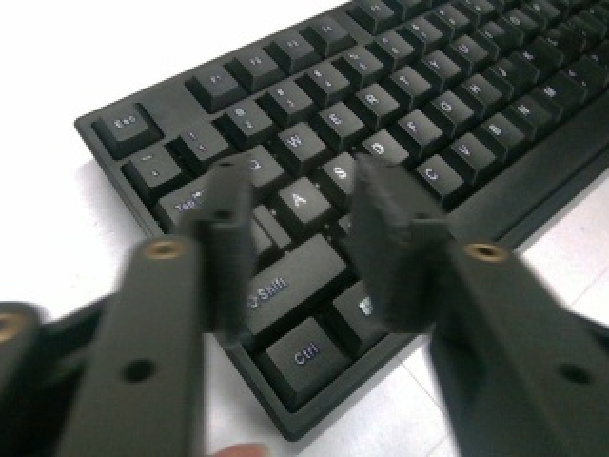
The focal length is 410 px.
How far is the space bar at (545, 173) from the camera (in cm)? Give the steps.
Physical size ≈ 1.7 cm
Endpoints: (528, 151), (557, 188)
Size in the image = √((557 - 528)² + (188 - 151)²) = 47 px
Distance from the camera = focal length × physical size / size in the image = 410 × 1.7 / 47 = 14.8 cm
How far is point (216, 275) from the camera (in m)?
0.08
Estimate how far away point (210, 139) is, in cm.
14.2
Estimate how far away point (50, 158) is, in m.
0.16
